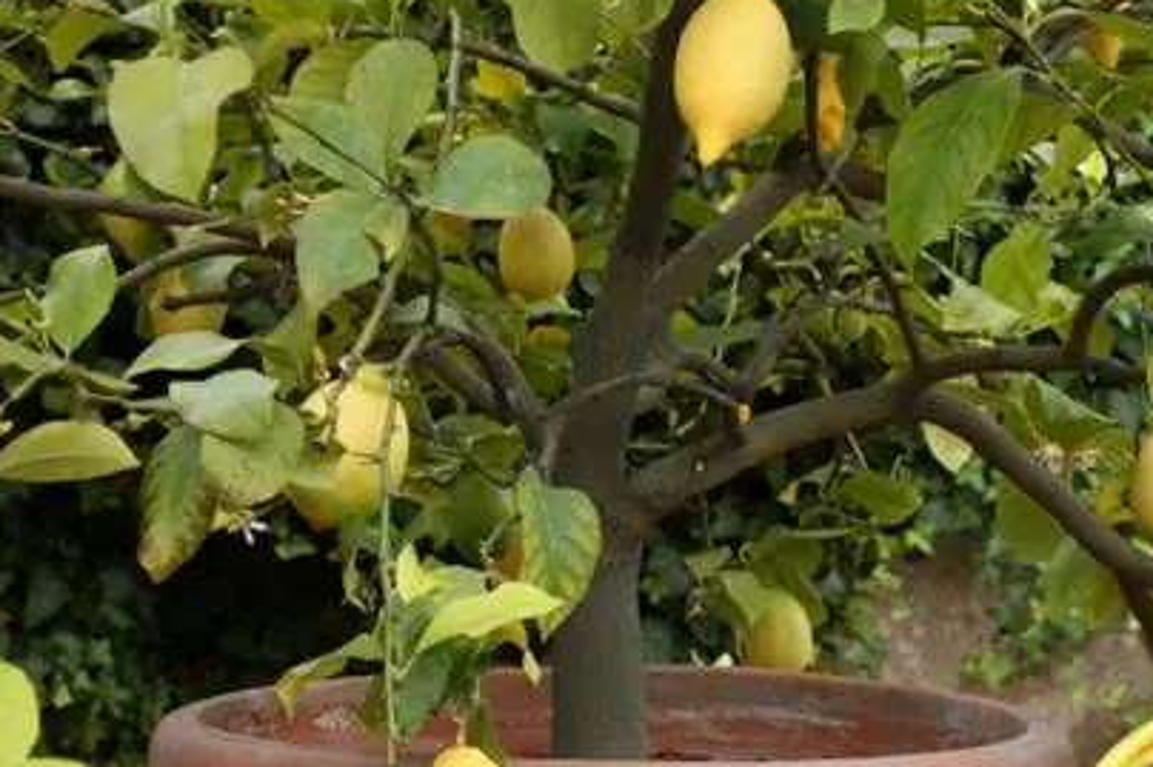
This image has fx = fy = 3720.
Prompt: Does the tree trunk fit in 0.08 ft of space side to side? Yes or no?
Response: No.

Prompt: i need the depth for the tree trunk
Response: About 7.1 ft.

